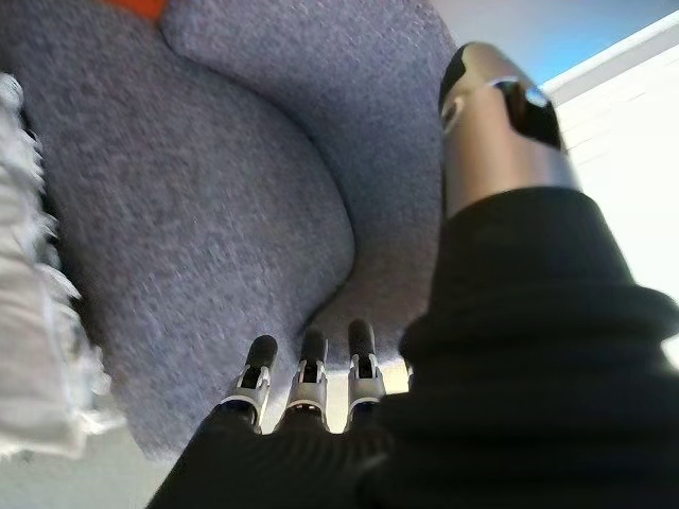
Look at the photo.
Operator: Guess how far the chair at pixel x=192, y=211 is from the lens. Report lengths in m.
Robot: 0.406 m
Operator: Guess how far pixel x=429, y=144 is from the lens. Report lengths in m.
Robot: 0.743 m
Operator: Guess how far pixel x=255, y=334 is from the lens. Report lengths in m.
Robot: 0.426 m
